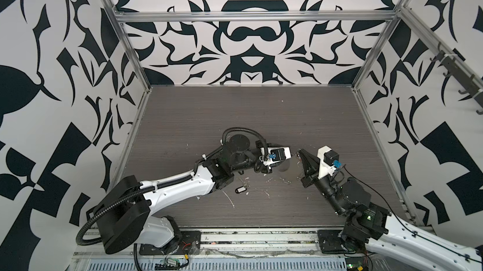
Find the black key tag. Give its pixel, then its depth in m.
(238, 190), 0.870 m
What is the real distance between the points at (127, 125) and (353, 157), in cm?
108.0
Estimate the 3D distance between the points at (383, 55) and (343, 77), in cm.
22.7
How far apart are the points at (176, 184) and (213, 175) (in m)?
0.117
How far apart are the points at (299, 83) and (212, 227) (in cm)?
88.1
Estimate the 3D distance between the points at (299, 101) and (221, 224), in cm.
72.3
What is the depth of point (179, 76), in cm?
123.6
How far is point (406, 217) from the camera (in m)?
0.823
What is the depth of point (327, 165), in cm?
58.7
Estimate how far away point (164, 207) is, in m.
0.494
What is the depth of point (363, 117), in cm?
115.7
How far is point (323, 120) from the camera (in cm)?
109.7
